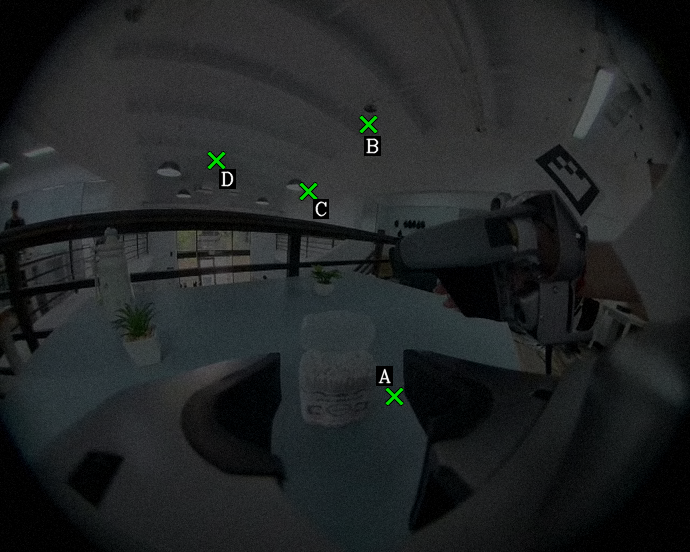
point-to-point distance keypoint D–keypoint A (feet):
21.7
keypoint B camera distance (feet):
9.7
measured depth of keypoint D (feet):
12.0
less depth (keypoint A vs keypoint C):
keypoint A
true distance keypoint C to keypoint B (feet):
9.8
